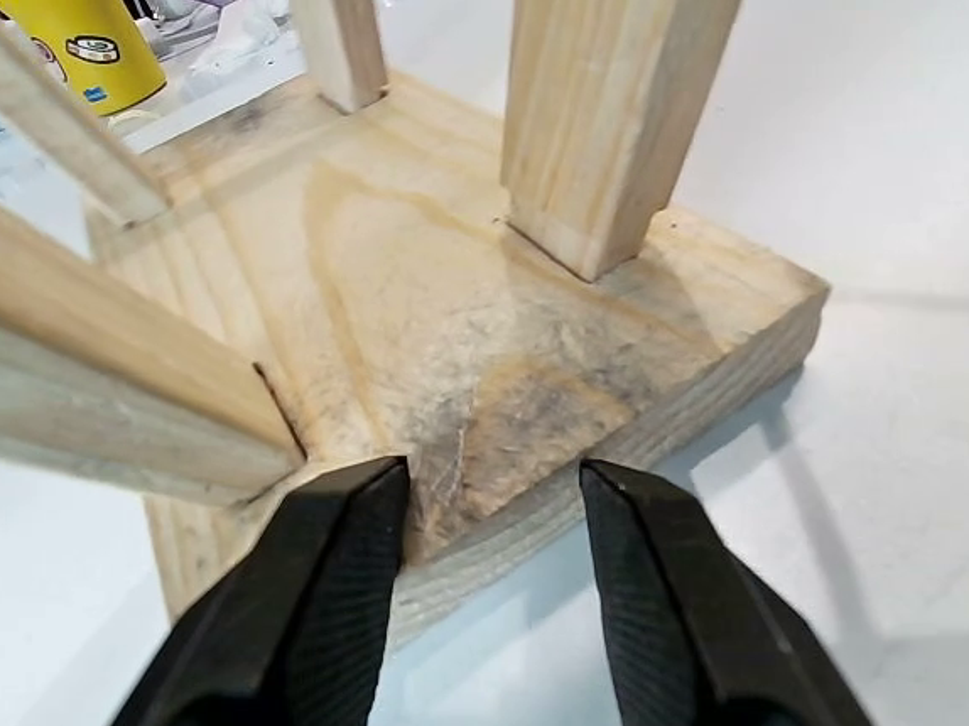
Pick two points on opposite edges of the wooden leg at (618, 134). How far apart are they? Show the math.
True size ~ 4.1 cm
Edges: (505, 125), (690, 140)
Size in pixels = sqrt((690 - 505)**2 + (140 - 125)**2) = 186 px
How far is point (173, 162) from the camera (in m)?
0.206
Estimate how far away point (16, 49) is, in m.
0.144
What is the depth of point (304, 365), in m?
0.125
